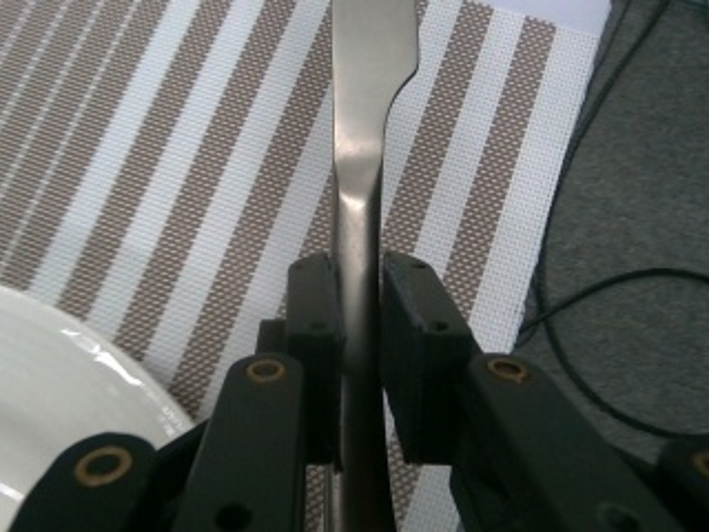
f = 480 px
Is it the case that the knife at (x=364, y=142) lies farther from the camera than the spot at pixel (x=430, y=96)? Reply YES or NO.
NO
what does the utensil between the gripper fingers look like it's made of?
It looks like it's made of metal.
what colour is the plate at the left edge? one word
White
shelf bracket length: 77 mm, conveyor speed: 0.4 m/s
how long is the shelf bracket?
The shelf bracket is 77 mm long.
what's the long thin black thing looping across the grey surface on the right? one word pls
Cable
